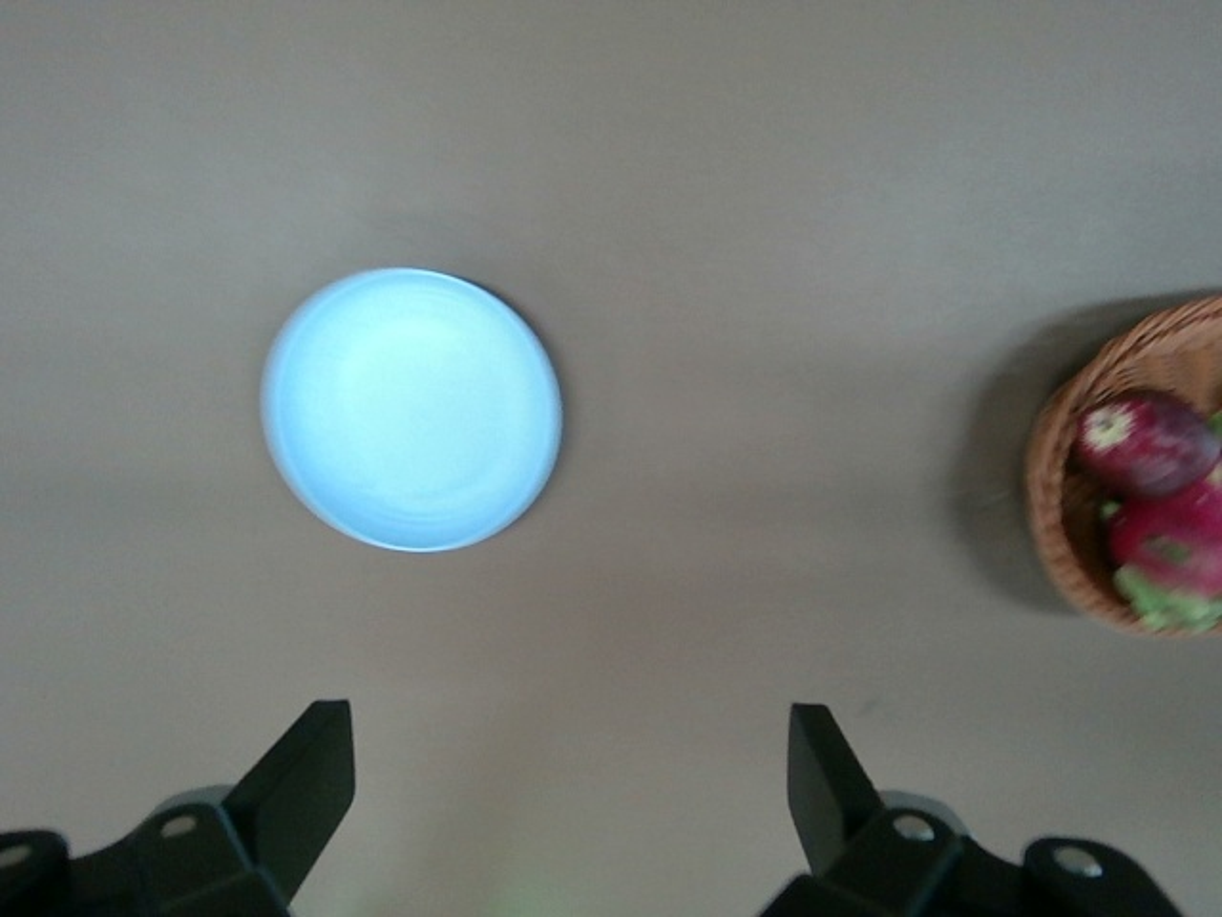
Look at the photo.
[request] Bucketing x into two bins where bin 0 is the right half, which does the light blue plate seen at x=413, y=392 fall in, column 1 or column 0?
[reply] column 1
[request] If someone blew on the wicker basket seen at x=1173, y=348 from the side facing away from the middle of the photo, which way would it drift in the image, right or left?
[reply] left
